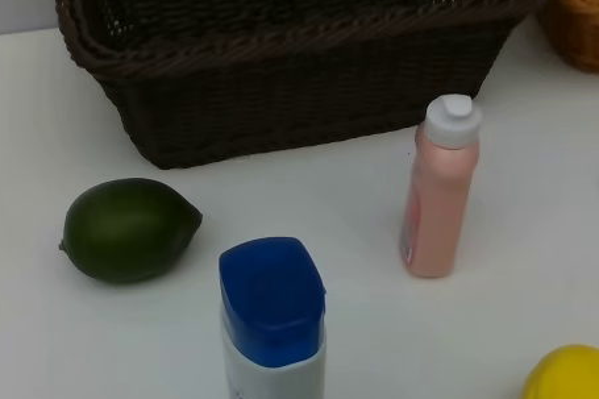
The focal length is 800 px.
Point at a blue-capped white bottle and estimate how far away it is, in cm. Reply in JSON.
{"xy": [277, 389], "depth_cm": 26.9}
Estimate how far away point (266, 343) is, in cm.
24.8
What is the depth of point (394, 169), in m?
0.545
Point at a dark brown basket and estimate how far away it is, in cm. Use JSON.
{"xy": [299, 100], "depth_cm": 51.1}
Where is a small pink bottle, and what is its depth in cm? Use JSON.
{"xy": [440, 194], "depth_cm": 43.0}
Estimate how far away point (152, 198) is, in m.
0.454
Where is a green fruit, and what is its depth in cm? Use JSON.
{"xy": [130, 228], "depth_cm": 44.7}
